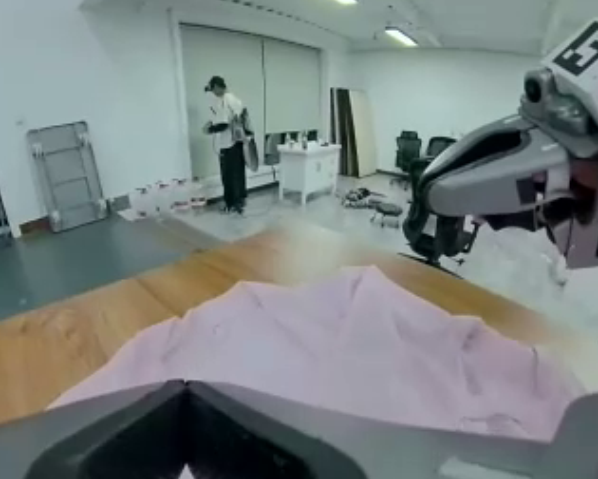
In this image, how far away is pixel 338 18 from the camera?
14.410 ft

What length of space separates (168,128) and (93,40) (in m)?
1.371

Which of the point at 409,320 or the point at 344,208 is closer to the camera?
the point at 409,320

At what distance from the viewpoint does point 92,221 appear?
2.542 meters

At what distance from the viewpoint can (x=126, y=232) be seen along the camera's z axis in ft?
8.013

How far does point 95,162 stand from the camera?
8.083 ft

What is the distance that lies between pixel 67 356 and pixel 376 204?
13.970 ft

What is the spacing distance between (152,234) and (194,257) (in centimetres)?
230.3

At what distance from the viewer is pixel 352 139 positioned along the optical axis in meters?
6.059

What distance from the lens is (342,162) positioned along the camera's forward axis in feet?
20.763

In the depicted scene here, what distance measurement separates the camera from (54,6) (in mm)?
1678

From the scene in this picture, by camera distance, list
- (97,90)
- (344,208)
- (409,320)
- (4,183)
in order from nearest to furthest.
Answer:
1. (409,320)
2. (4,183)
3. (97,90)
4. (344,208)

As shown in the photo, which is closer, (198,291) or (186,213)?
(198,291)

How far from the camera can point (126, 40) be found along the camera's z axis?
8.023 feet

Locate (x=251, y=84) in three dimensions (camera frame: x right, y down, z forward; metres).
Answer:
(-0.607, -2.455, 4.274)

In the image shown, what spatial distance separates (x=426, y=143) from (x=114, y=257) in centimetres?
599.3

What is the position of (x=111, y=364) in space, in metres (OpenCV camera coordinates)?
(-0.179, 0.131, 0.231)

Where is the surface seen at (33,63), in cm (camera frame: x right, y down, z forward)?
(-237.9, -182.9, 170.9)

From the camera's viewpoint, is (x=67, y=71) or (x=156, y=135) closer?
(x=67, y=71)

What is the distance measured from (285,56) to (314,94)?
1.051 m

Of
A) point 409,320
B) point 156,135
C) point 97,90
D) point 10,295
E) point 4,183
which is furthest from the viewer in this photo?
point 156,135

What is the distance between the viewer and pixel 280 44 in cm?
458.4

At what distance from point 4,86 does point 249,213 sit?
3225 millimetres
